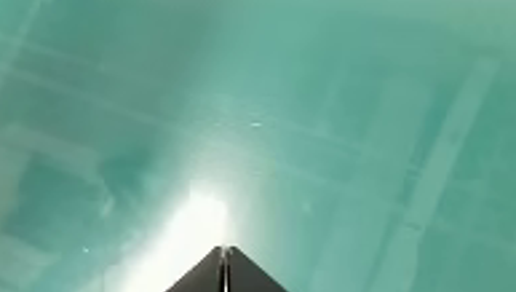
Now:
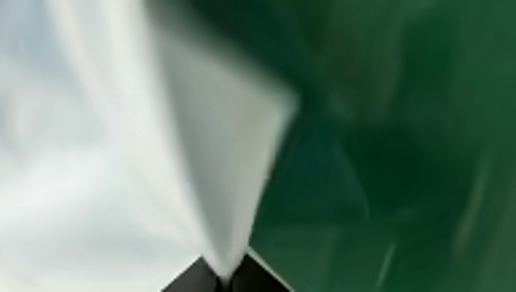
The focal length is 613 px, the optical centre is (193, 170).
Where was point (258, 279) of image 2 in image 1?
on the gripper
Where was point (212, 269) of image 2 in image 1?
on the gripper
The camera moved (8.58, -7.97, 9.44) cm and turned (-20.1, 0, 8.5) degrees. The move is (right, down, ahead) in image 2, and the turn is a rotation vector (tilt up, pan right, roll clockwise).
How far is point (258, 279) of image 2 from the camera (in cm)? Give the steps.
Match in image 1: it moves with the camera, so can't triangulate
Estimated depth ≈ 14.0 cm
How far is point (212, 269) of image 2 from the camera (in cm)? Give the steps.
Match in image 1: it moves with the camera, so can't triangulate
Estimated depth ≈ 14.9 cm
